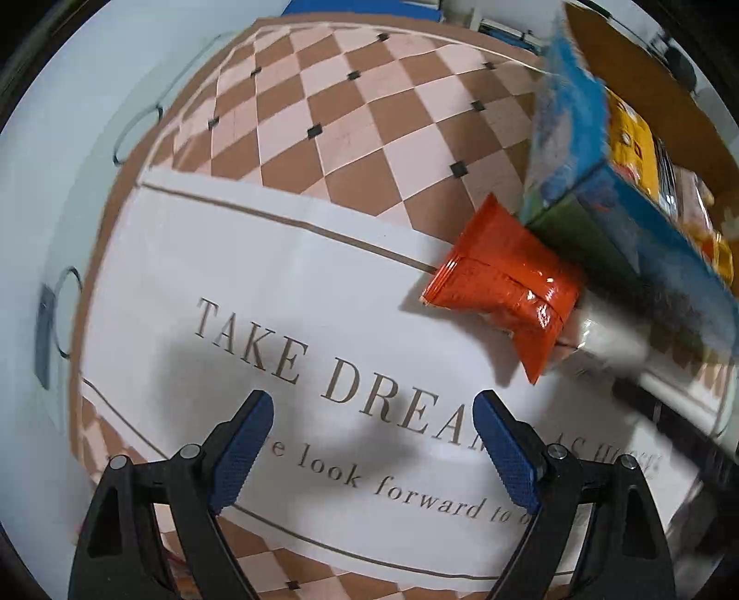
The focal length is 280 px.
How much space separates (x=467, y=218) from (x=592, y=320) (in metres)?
0.111

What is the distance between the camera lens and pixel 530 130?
0.185m

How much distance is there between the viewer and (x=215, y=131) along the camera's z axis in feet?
0.654

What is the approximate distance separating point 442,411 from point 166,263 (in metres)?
0.240

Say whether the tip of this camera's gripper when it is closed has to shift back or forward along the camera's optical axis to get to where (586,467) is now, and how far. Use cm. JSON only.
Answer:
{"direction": "back", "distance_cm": 7.3}

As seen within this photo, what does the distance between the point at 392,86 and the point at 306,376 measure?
9.94 inches

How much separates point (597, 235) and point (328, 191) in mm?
176

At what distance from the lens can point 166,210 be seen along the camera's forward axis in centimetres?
19.4

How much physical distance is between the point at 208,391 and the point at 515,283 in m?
0.216

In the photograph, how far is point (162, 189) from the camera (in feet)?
0.645

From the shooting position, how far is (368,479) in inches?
6.59

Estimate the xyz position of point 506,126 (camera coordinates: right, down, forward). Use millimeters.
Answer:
(117, -162, 186)

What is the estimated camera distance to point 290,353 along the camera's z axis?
17.8cm

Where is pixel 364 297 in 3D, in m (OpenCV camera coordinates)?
(-0.005, -0.010, 0.179)

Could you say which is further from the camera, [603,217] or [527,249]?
[527,249]

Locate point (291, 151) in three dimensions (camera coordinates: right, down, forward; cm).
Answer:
(-6.4, -12.8, 19.2)

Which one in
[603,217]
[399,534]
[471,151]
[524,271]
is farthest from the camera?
[471,151]

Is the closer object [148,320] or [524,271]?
[524,271]

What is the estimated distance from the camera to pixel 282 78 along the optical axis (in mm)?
202

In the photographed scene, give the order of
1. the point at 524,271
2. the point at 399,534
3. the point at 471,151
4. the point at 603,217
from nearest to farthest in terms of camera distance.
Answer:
the point at 603,217
the point at 524,271
the point at 399,534
the point at 471,151

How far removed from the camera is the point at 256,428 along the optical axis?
92 mm

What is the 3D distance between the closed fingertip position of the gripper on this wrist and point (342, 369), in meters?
0.049

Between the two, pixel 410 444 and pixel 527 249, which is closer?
pixel 527 249

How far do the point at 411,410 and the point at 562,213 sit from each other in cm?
14.6

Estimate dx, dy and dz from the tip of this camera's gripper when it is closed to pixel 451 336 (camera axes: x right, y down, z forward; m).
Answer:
(0.050, -0.020, 0.043)

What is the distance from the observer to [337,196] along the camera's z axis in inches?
7.32

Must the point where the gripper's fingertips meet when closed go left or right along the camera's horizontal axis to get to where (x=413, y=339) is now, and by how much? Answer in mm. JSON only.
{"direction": "right", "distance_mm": 26}
